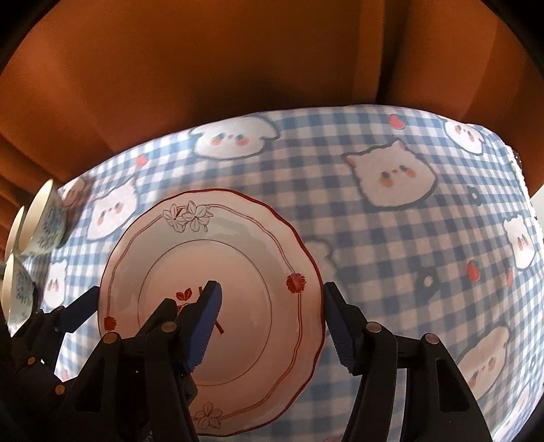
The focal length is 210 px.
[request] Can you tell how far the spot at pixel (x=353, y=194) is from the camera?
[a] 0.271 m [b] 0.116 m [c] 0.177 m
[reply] c
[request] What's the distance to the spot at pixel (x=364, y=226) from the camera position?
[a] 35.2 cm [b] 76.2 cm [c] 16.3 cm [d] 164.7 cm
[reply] c
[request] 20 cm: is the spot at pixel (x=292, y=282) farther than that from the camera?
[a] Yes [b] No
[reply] b
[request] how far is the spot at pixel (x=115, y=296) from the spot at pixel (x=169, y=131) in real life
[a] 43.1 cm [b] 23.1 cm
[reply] b
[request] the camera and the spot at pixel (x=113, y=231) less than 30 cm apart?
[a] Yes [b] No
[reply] a
